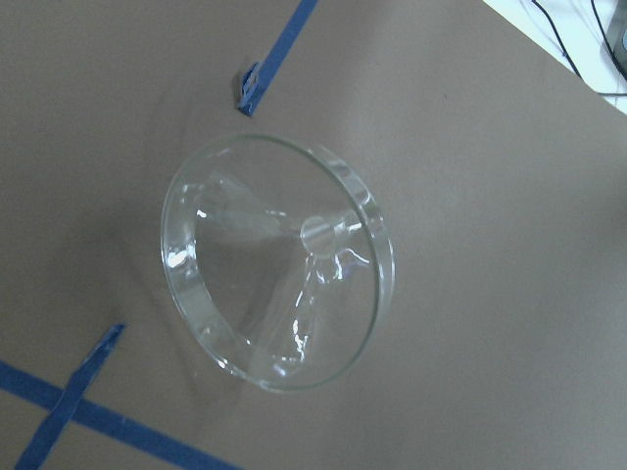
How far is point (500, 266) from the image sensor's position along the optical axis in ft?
1.068

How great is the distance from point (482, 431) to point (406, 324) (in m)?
0.083

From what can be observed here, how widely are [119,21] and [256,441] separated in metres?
0.244

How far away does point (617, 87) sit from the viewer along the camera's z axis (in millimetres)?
628

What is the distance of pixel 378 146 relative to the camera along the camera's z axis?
30.9 centimetres

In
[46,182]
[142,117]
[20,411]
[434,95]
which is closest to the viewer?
[20,411]

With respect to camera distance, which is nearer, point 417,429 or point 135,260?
point 135,260

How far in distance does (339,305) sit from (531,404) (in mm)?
154

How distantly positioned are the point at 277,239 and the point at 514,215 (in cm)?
19.1

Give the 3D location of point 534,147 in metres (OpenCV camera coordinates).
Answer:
(0.180, -0.073, 0.370)

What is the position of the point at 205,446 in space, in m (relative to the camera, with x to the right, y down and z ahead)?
(-0.053, 0.102, 0.222)

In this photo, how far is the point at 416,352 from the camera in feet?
0.922

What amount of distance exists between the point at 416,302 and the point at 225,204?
0.135m

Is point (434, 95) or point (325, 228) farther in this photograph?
point (434, 95)

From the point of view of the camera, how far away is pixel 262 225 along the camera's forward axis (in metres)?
0.261

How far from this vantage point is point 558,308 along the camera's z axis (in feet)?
1.106

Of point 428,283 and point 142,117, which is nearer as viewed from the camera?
point 142,117

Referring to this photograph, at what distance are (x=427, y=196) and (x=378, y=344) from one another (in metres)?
0.110

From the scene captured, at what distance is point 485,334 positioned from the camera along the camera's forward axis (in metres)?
0.305

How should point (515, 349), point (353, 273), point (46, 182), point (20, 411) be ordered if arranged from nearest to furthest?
point (20, 411), point (46, 182), point (353, 273), point (515, 349)

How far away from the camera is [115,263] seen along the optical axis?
8.94 inches

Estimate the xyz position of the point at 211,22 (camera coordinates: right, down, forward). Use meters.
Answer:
(-0.064, -0.134, 0.283)

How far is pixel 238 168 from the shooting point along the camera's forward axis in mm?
263
